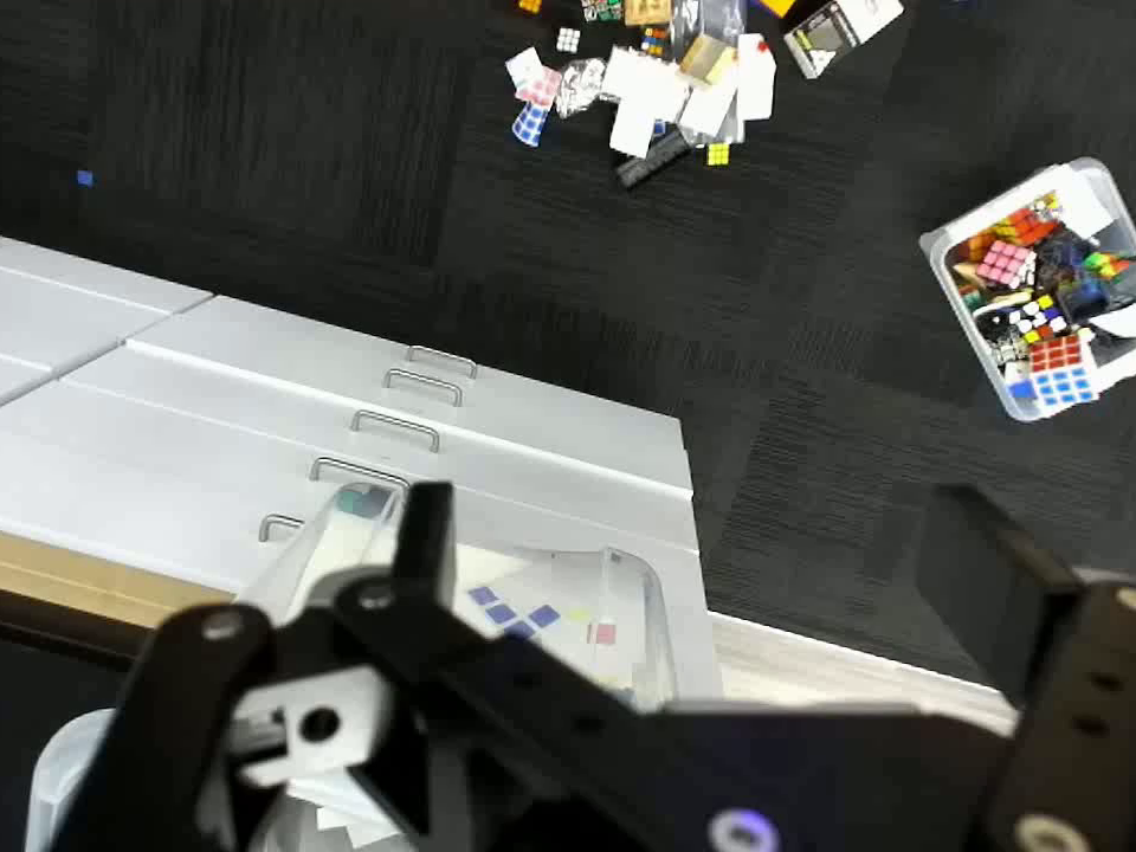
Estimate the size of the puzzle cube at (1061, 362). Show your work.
True size ≈ 9.8 cm
Edge pixels: (1056, 338), (1070, 404)
Apparent size = √((1070 - 1056)² + (404 - 338)²) = 67 px
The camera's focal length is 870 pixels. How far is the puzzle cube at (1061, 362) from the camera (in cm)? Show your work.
Distance = focal length · true size / apparent size = 870 · 9.8 / 67 = 127.3 cm
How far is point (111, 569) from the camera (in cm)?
72.4
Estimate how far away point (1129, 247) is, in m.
1.202
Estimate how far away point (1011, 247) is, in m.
1.245
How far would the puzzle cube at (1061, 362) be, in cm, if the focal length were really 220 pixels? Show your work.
Distance = focal length · true size / apparent size = 220 · 9.8 / 67 = 32.2 cm
